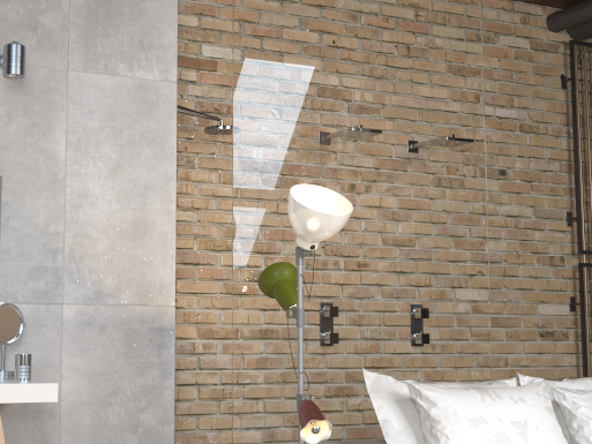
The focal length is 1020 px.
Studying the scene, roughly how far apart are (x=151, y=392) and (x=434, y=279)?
57.6 inches

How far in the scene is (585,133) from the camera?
221 inches

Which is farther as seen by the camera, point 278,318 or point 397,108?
point 397,108

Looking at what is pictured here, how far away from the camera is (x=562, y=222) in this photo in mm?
5462

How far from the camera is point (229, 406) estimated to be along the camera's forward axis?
5.58 m

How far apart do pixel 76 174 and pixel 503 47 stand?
2.28 meters

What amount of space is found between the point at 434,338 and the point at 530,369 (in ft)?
1.95

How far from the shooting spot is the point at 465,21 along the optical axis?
527cm

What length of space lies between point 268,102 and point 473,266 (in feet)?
4.40

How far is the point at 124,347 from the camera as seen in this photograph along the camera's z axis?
16.0ft

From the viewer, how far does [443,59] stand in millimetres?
5184

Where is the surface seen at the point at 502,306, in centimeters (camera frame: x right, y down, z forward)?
(101, 41, 521)

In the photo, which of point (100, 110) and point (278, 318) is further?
point (100, 110)

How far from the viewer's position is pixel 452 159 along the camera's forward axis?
5.15 metres

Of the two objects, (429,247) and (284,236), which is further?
(429,247)

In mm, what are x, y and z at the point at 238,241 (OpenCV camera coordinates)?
(-255, 86, 4515)

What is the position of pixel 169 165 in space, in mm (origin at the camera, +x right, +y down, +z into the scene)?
(-633, -282, 5070)

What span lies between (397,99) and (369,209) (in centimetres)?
57

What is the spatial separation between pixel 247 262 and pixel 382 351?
2.63ft

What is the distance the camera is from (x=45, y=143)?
476 centimetres

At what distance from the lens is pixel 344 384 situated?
4715mm
